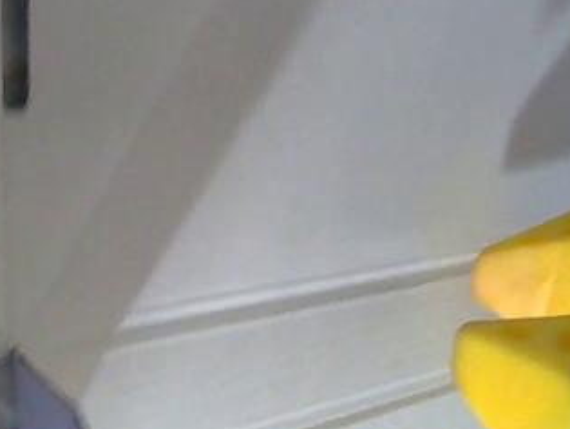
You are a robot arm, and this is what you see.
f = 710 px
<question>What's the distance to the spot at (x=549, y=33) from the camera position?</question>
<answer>The camera is 0.228 m from the spot at (x=549, y=33).</answer>
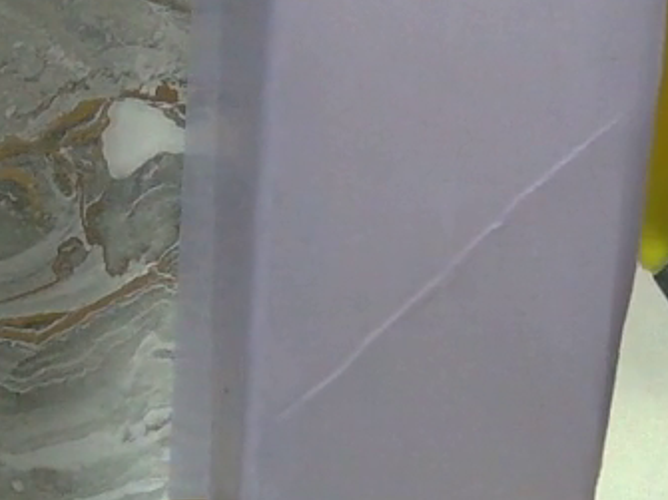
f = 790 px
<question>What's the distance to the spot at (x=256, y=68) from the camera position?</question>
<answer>The camera is 0.064 m from the spot at (x=256, y=68).</answer>
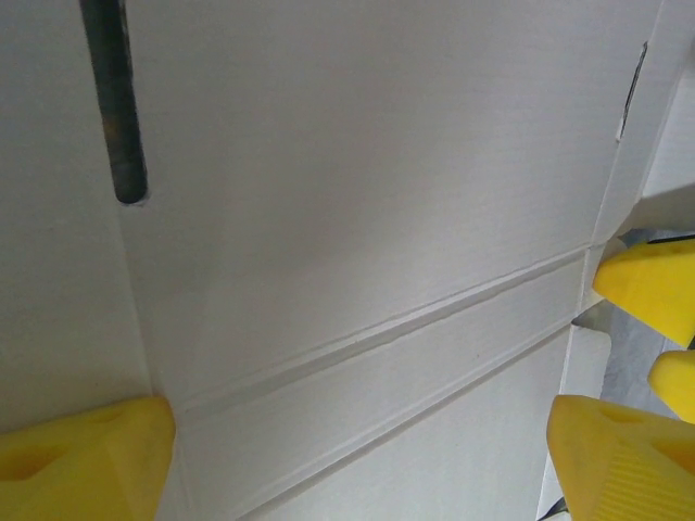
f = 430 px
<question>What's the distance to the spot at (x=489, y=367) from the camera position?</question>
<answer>The camera is 0.177 m from the spot at (x=489, y=367).</answer>
